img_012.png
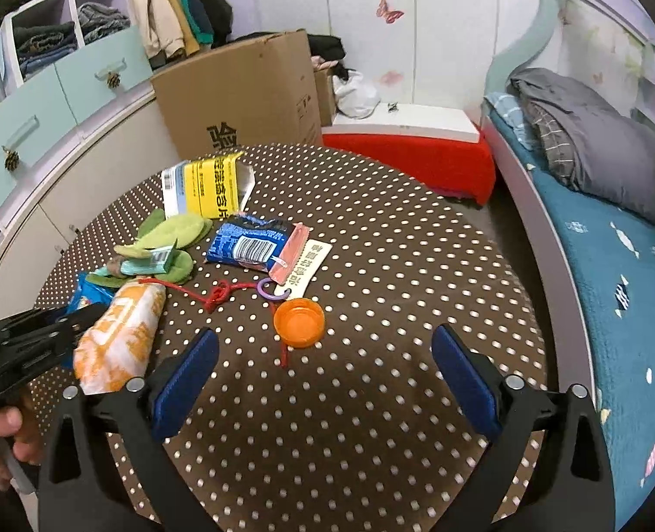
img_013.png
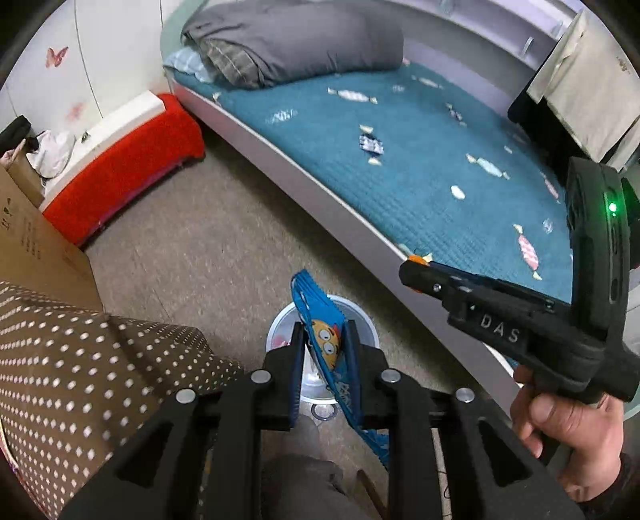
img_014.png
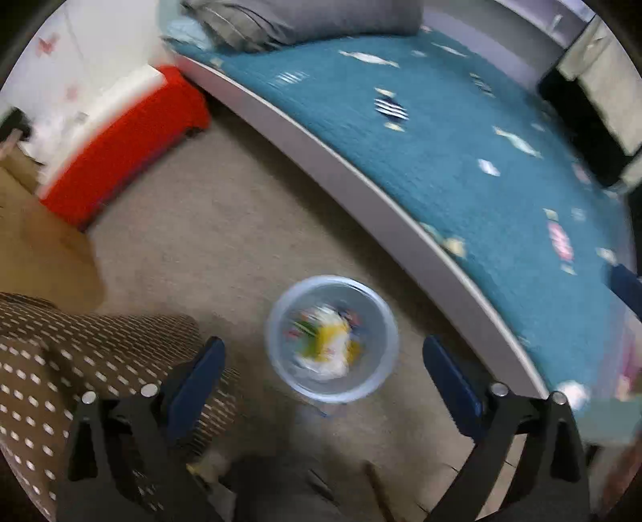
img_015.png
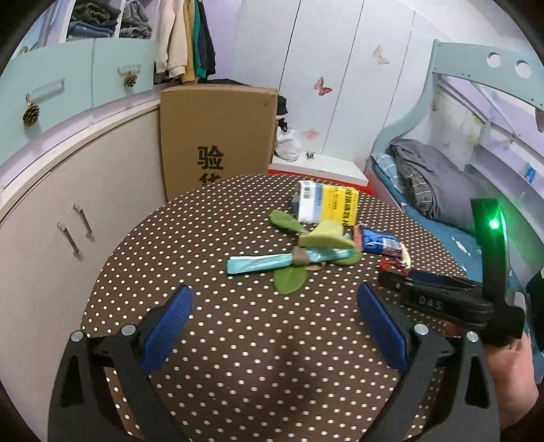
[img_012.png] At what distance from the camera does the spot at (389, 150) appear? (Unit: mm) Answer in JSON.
{"value_mm": 1017}
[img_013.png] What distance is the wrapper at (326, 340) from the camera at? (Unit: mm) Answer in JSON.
{"value_mm": 108}
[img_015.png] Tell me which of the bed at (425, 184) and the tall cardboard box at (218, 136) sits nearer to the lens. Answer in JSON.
{"value": "tall cardboard box"}
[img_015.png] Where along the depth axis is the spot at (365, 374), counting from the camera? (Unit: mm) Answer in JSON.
{"value_mm": 143}
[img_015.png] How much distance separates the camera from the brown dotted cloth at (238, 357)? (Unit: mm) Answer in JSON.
{"value_mm": 148}
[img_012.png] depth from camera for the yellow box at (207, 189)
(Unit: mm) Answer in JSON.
{"value_mm": 228}
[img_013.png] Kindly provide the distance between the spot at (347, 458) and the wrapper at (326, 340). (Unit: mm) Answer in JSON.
{"value_mm": 769}
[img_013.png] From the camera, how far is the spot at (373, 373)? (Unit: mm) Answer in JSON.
{"value_mm": 80}
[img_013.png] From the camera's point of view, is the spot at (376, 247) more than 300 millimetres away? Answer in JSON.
{"value": true}
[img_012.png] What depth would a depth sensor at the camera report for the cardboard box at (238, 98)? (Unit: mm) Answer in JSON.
{"value_mm": 597}
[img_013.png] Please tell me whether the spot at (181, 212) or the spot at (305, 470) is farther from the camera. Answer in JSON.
{"value": "spot at (181, 212)"}
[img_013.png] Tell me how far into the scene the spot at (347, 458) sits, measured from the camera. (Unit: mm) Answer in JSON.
{"value_mm": 610}
